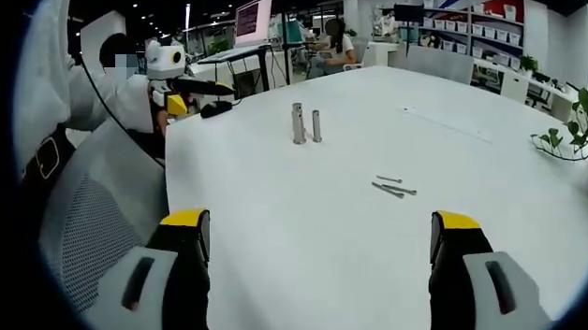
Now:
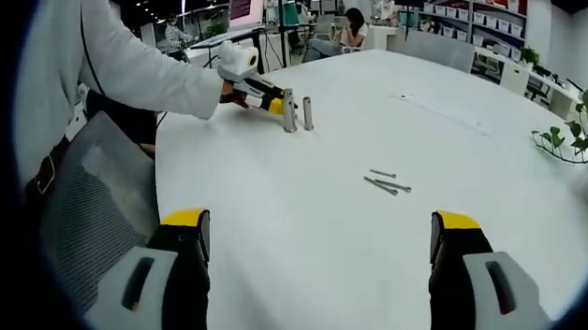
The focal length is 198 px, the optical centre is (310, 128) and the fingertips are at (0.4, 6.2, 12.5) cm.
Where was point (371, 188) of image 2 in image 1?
[377, 193]
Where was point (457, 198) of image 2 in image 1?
[459, 200]
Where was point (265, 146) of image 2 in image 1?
[274, 156]
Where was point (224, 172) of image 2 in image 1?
[235, 179]
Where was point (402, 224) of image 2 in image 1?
[408, 225]
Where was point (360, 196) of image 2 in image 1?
[364, 202]
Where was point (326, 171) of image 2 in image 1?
[334, 178]
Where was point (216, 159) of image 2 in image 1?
[228, 167]
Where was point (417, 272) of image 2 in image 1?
[417, 273]
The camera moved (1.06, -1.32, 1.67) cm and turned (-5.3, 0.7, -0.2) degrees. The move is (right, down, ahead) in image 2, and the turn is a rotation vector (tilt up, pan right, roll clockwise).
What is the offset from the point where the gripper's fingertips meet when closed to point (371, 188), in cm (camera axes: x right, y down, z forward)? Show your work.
Match in image 1: (377, 193)
Lens distortion: too large to triangulate
Depth ≈ 24.4 cm
Right of the camera ≈ 8.1 cm
Down from the camera ≈ 7.9 cm
Offset = (right, down, depth) - fingertips = (8.1, 7.9, 24.4) - (0.4, 6.2, 12.5) = (7.7, 1.7, 11.9) cm
Would closing now pinch that exact spot? no
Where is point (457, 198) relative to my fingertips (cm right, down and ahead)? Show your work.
Match in image 1: (459, 200)
Lens distortion: too large to triangulate
Depth ≈ 20.2 cm
Right of the camera ≈ 20.1 cm
Down from the camera ≈ 9.6 cm
Offset = (right, down, depth) - fingertips = (20.1, 9.6, 20.2) - (0.4, 6.2, 12.5) = (19.7, 3.4, 7.7) cm
Would closing now pinch that exact spot? no
